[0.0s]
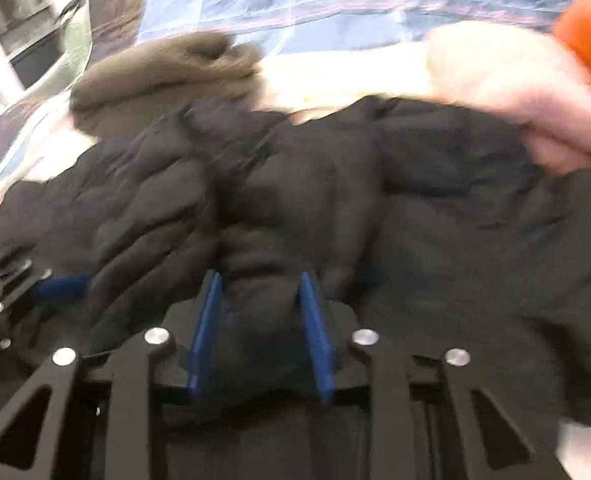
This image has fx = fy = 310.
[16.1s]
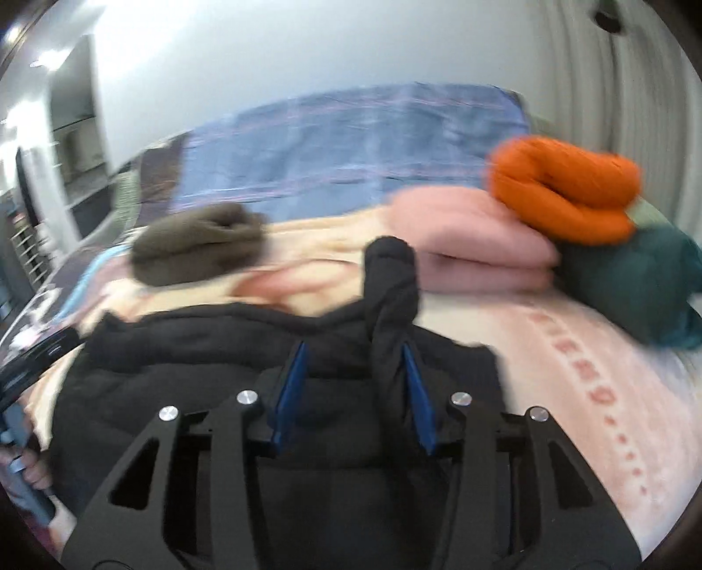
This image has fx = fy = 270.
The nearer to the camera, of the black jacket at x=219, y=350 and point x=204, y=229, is the black jacket at x=219, y=350.
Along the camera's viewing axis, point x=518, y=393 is 7 inches out.
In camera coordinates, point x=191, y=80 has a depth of 36 inches.
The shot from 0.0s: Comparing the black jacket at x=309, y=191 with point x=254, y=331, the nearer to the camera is point x=254, y=331.
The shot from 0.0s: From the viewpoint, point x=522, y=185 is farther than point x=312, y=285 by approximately 2 inches.
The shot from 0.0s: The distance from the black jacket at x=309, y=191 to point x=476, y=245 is 4 inches.
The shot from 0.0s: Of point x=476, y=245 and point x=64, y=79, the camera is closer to point x=476, y=245.
